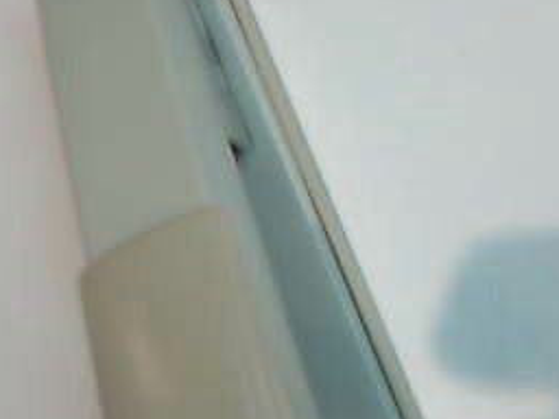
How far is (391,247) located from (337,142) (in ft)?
0.08

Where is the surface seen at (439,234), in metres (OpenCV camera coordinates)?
(0.029, 0.005, 0.182)

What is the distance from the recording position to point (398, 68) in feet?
0.63

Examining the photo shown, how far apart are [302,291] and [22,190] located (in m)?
0.07

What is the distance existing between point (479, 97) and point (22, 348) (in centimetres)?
10.5

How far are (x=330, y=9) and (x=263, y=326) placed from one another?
0.09 m

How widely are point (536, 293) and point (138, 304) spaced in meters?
0.07

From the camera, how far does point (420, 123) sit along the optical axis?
189 millimetres

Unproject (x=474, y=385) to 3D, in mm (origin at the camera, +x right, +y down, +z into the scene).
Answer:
(34, 30, 173)

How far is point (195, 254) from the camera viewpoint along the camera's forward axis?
0.14m

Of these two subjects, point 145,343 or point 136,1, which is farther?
point 136,1

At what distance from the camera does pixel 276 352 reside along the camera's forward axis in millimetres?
132

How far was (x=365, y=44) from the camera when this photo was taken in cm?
19.6

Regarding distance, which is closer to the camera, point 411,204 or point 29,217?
point 411,204

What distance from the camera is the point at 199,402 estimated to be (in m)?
0.13

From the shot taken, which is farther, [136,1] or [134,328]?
[136,1]

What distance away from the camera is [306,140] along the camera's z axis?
0.20 meters

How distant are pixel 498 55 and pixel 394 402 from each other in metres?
0.07

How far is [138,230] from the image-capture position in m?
0.15

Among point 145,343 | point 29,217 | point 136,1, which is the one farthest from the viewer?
point 29,217

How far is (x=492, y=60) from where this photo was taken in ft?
0.61

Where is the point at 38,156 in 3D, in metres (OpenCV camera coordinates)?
(-0.053, -0.012, 0.216)

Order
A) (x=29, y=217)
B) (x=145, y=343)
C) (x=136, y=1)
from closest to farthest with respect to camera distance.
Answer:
(x=145, y=343) < (x=136, y=1) < (x=29, y=217)
